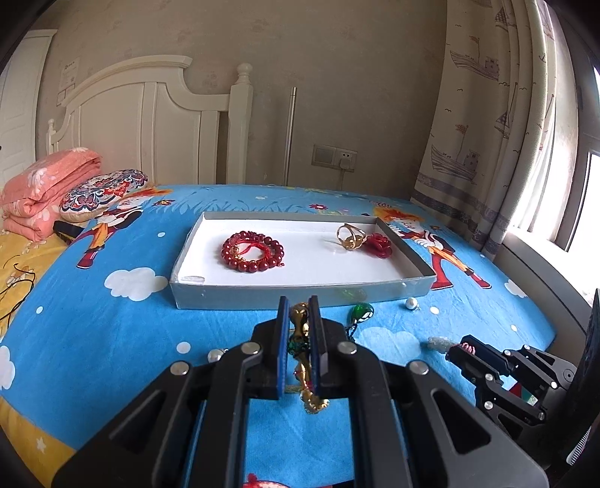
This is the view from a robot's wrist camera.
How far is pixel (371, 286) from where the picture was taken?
22.3 centimetres or so.
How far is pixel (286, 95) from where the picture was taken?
75.5 centimetres or so.
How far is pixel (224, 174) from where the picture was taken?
88.0 centimetres or so.
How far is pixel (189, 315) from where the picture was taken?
19.4 centimetres or so.
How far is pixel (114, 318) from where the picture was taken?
16.6 centimetres or so.
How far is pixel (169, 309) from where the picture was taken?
19.5 centimetres or so.
